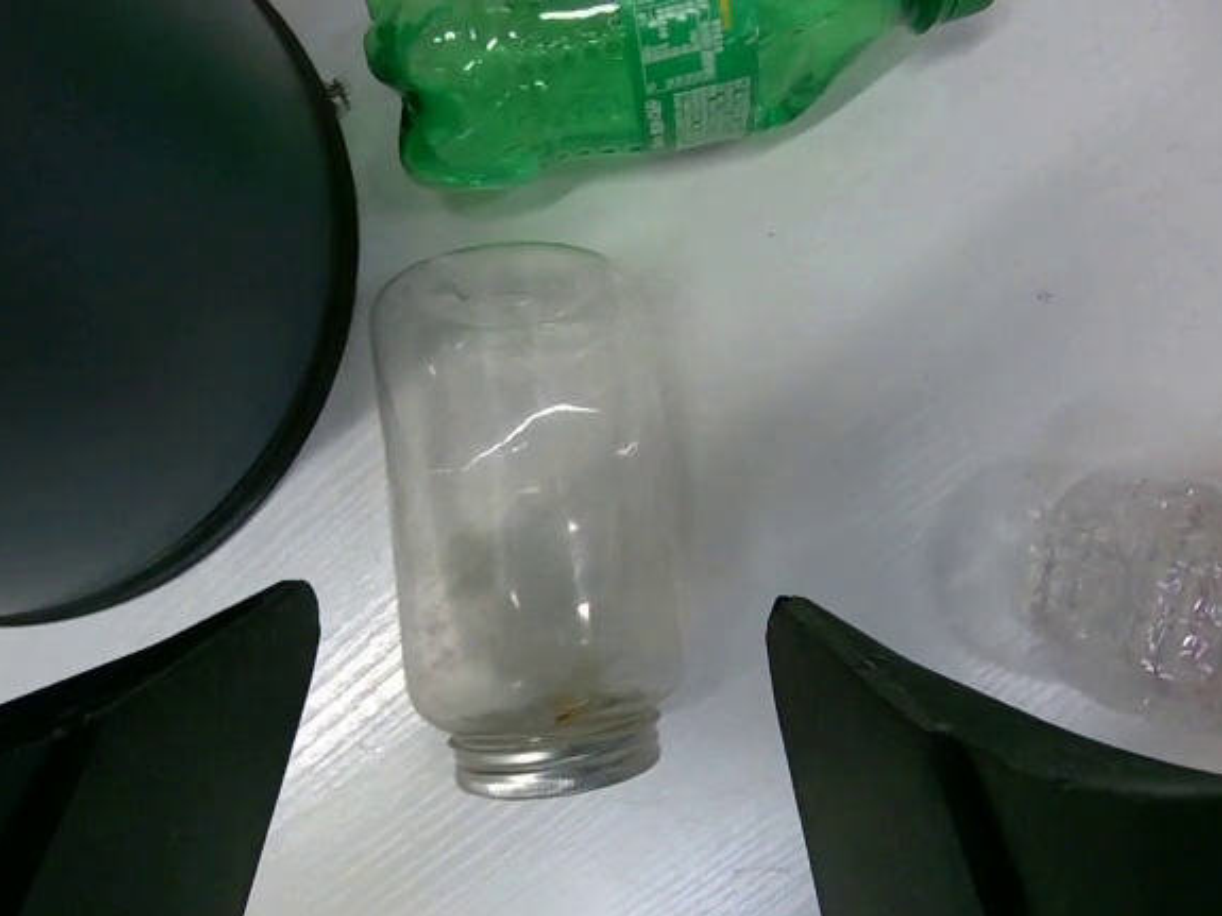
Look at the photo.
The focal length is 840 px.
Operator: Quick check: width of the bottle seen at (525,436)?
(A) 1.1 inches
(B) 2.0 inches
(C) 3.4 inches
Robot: C
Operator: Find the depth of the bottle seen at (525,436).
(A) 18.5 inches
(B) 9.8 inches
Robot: B
